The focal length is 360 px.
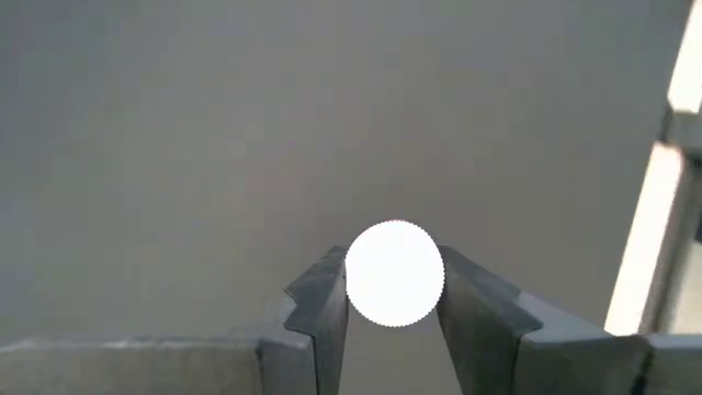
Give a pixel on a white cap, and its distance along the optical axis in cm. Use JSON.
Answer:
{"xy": [396, 273], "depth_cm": 9.4}

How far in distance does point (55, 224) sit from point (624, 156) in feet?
1.06

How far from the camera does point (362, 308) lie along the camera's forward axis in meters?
0.09

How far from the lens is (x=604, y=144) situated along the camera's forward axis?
207 mm

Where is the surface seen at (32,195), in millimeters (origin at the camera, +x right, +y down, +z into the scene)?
(-171, -3, 187)

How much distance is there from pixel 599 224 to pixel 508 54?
0.11 meters

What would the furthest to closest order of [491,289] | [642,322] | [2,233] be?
[642,322], [2,233], [491,289]

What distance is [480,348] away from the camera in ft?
0.23

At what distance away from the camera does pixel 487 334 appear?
2.63 inches

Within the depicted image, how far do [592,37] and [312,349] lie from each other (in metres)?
0.24

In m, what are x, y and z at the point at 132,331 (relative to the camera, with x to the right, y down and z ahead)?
(-0.119, 0.070, 0.189)

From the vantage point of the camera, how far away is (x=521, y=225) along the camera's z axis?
0.669ft

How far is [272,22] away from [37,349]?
19.7 cm

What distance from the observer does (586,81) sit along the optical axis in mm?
206

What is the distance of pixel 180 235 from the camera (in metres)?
0.19

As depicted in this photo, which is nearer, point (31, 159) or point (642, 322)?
point (31, 159)

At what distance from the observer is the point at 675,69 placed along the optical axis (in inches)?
8.23
